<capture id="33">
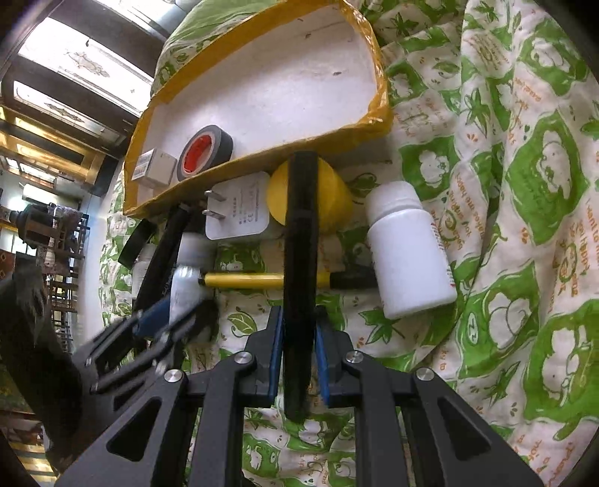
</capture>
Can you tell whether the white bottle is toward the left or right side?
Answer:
right
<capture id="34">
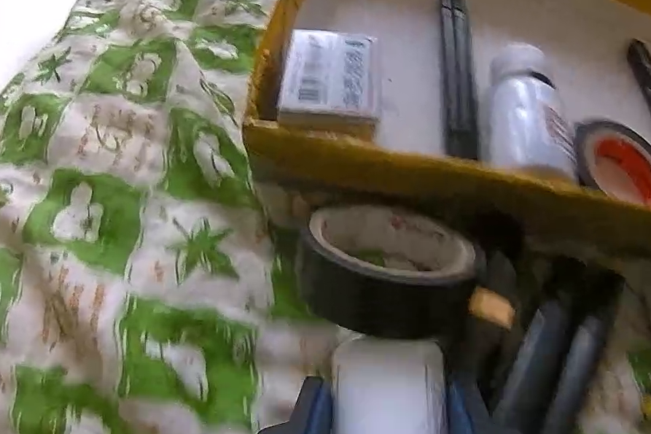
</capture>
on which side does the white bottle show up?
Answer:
right
